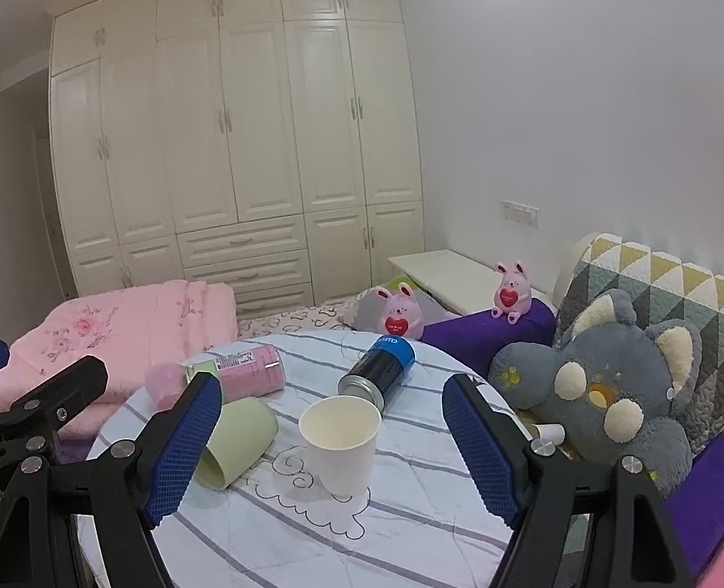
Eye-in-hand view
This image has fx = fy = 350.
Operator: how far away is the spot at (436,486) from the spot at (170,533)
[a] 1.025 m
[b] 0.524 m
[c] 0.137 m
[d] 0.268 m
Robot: [d] 0.268 m
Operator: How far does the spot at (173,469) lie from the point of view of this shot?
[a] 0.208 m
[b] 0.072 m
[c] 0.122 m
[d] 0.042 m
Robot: [b] 0.072 m
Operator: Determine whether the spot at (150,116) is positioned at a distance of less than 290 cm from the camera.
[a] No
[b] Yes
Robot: [b] Yes
